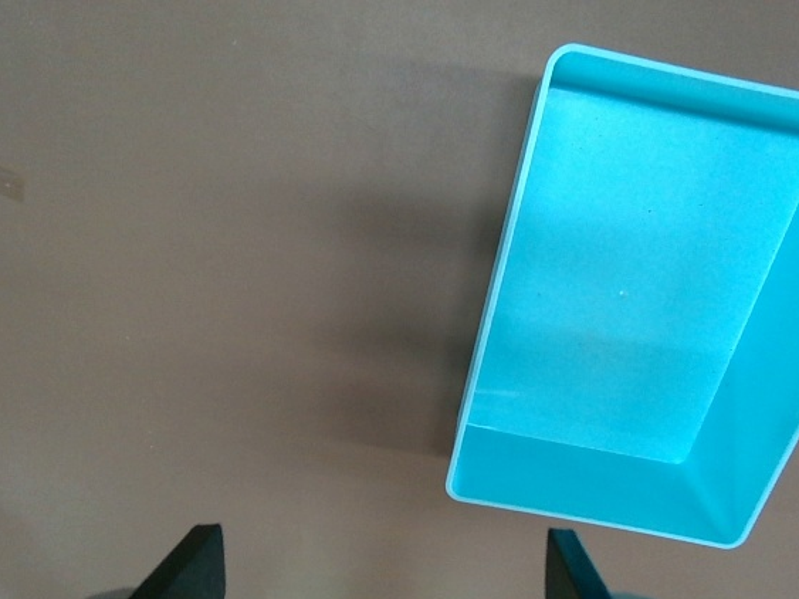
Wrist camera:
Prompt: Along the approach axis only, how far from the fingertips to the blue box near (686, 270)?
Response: That'd be 30.1 centimetres.

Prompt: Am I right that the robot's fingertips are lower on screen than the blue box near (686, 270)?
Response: Yes.

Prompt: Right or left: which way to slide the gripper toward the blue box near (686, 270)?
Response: Right, as far as I can tell.

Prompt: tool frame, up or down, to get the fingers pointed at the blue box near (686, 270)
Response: The gripper should go up.

